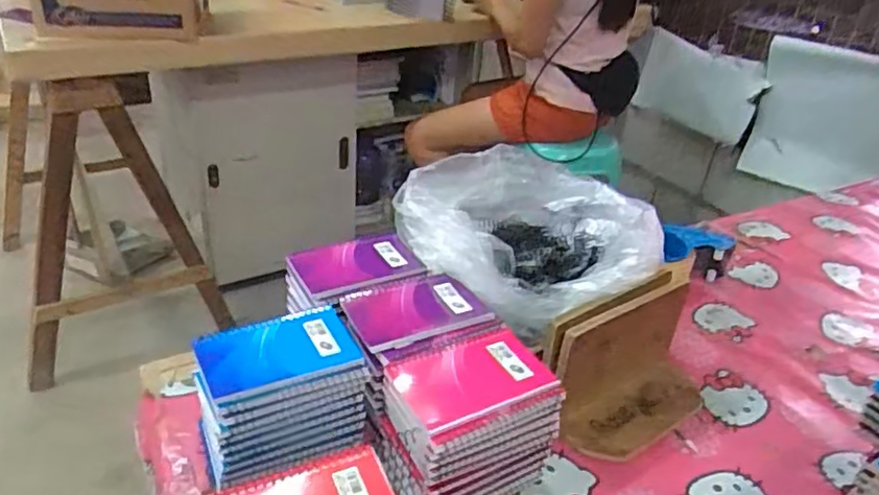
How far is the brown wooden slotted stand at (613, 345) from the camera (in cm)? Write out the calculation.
Edge pixels: (693, 256), (572, 448)
True size ≈ 23.5 cm
Apparent size = √((693 - 572)² + (448 - 256)²) = 227 px
Focal length ≈ 650 px
Depth = focal length × true size / apparent size = 650 × 23.5 / 227 = 67.3 cm
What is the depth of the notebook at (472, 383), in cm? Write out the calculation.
Edge pixels: (405, 413), (538, 359)
True size ≈ 12.7 cm
Apparent size = √((538 - 405)² + (413 - 359)²) = 144 px
Depth = focal length × true size / apparent size = 650 × 12.7 / 144 = 57.3 cm
